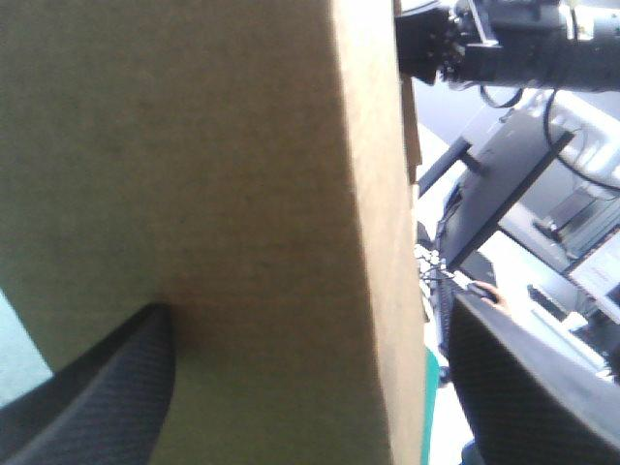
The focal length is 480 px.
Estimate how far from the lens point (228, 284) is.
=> 112 millimetres
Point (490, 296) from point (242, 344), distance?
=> 1306 millimetres
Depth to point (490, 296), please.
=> 1303 millimetres
